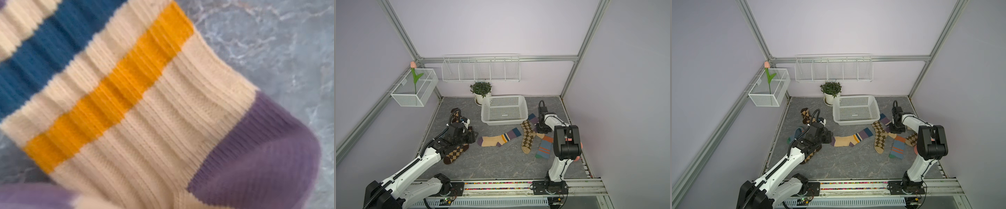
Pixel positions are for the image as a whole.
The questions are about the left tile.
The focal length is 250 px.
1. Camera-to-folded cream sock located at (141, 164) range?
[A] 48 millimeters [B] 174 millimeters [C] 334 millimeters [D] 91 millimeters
[D]
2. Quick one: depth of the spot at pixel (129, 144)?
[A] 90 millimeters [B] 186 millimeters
[A]
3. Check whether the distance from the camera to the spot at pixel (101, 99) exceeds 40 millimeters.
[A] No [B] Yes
[B]
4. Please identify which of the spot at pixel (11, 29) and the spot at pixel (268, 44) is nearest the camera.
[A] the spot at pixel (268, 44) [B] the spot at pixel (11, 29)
[B]
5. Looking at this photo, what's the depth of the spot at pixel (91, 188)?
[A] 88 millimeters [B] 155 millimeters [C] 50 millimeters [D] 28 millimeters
[A]
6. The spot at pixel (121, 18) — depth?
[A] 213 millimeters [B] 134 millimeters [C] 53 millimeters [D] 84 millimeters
[D]
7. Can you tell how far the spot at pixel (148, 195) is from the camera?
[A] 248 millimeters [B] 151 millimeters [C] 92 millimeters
[C]
